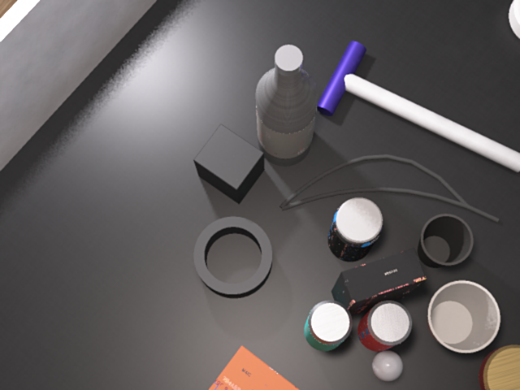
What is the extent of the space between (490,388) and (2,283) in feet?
2.174

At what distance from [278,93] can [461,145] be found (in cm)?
33.7

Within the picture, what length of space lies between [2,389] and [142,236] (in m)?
0.274

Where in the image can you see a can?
(384, 326)

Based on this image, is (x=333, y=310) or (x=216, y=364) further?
(x=216, y=364)

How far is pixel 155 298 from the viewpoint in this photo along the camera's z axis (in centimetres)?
117.4

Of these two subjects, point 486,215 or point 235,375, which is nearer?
point 235,375

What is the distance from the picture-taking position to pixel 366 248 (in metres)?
1.083

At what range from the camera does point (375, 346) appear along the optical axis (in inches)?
42.62

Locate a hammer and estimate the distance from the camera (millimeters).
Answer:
(406, 110), 1207 millimeters

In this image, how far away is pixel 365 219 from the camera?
105.3cm

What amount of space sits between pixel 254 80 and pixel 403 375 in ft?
1.511

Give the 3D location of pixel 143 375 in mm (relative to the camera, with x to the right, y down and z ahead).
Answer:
(-155, 240, 1150)

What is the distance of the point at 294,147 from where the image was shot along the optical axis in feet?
3.712

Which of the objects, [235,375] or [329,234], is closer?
[235,375]

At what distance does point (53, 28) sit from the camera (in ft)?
3.747

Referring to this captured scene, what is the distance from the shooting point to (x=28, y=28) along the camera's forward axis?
1.088 m

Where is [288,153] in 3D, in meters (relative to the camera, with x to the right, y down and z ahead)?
(0.039, -0.055, 1.156)

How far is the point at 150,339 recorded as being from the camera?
1.161 m
